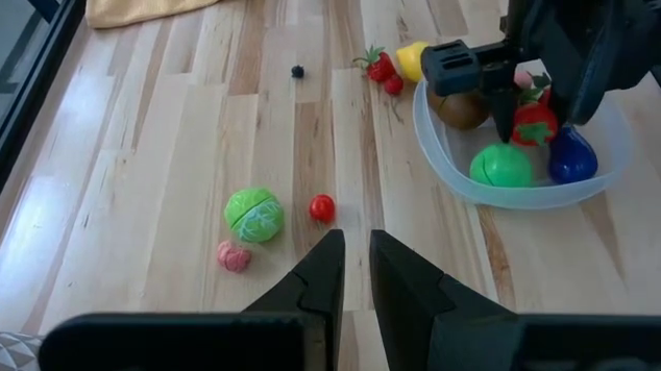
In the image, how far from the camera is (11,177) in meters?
0.366

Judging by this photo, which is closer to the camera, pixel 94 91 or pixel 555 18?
pixel 555 18

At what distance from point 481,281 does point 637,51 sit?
19.5 cm

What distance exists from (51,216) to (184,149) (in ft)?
0.479

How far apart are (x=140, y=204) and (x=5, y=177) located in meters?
0.163

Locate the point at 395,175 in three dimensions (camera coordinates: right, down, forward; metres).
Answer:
(0.065, -0.010, 0.335)

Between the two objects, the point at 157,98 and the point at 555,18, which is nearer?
the point at 555,18

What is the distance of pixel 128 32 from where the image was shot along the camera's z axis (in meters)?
0.466

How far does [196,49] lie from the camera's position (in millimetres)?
439

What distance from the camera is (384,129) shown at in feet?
1.181

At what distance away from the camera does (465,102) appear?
329 millimetres

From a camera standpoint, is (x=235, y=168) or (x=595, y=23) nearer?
(x=595, y=23)

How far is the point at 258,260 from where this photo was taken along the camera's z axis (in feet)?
1.008

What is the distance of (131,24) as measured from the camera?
47.5 centimetres

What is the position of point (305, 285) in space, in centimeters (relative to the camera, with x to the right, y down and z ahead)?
(-0.5, 2.0, 6.8)

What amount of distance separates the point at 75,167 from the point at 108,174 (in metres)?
0.043

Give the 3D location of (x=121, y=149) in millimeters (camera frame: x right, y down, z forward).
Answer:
(-233, -40, 375)

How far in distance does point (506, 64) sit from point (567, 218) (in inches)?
6.09

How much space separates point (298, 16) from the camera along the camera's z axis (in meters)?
0.453

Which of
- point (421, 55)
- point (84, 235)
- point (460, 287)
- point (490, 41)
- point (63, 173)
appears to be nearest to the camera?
point (460, 287)

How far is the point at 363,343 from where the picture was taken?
0.270 meters

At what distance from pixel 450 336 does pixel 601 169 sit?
0.356m

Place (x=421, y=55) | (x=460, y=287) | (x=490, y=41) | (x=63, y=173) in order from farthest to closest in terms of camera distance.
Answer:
1. (x=490, y=41)
2. (x=63, y=173)
3. (x=421, y=55)
4. (x=460, y=287)
